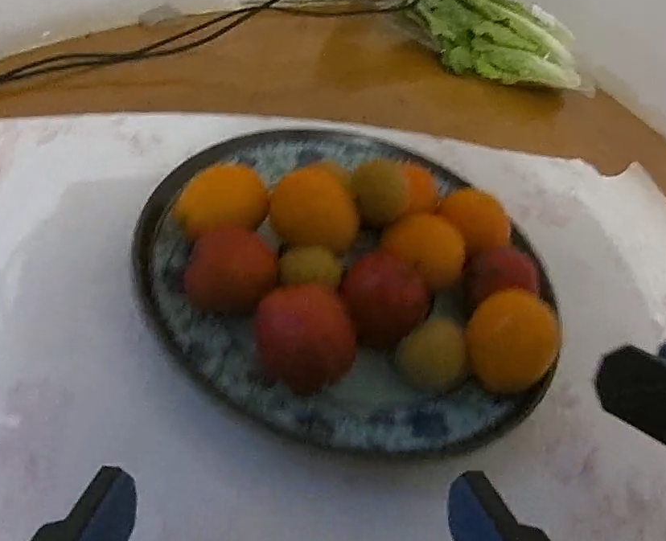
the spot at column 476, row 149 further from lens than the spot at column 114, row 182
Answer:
Yes.
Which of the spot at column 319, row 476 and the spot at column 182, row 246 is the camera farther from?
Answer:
The spot at column 182, row 246.
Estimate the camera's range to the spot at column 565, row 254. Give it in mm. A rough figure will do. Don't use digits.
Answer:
Two hundred fifty-nine millimetres.
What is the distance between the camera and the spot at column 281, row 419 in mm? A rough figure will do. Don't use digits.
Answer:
One hundred forty-three millimetres.
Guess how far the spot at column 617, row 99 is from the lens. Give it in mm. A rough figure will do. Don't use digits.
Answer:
Five hundred eighty-one millimetres.
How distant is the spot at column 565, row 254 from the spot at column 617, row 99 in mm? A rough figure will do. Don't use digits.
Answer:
Four hundred eighty-one millimetres.
